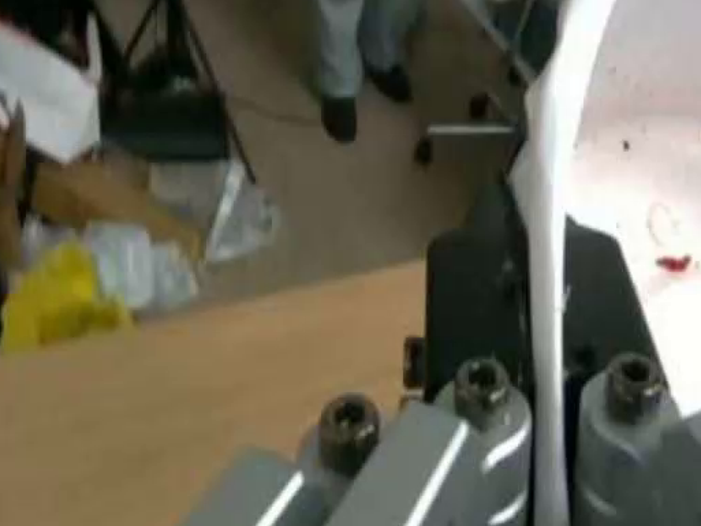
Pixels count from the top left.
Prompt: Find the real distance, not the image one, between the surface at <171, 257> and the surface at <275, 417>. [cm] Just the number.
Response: 121.3

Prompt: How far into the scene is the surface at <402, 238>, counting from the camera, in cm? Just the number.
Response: 209.2

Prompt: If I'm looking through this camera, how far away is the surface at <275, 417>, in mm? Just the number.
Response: 618

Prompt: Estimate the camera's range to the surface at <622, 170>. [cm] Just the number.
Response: 20.4

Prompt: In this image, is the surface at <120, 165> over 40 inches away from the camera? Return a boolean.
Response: True

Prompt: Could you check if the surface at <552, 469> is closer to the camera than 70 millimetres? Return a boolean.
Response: False

